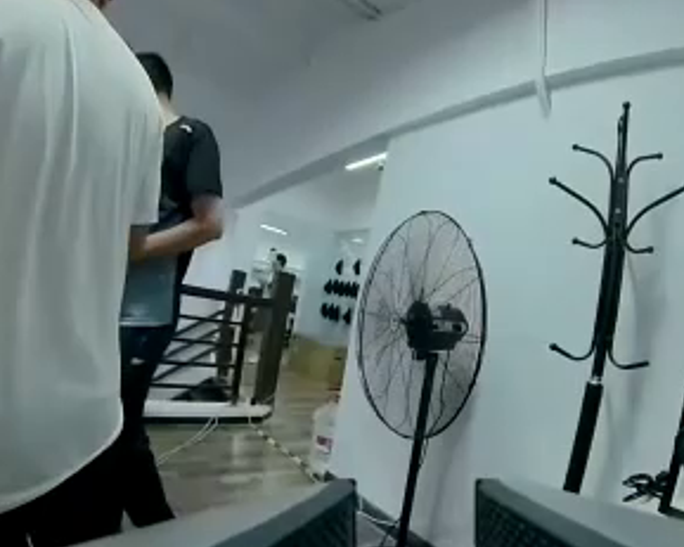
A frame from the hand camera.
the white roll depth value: not found
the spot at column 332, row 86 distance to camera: 113.7 inches
